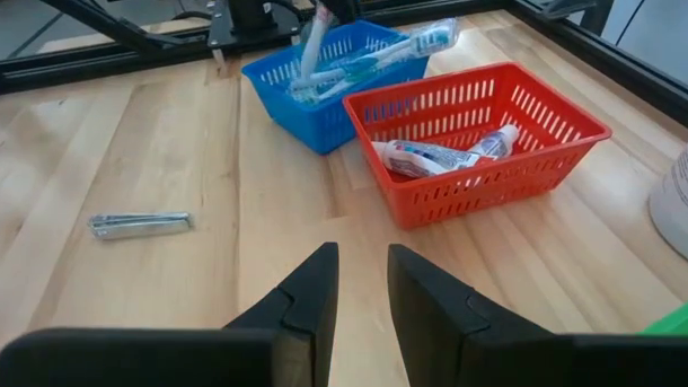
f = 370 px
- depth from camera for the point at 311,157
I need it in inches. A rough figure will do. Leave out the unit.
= 13
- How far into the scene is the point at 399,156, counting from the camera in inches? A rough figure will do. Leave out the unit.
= 11
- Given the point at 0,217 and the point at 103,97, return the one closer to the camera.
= point at 0,217
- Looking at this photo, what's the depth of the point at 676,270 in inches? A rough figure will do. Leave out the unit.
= 9
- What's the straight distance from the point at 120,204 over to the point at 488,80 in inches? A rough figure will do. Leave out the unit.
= 13
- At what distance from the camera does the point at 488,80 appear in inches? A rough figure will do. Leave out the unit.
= 12
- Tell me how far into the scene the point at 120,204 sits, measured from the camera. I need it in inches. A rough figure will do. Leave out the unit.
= 12
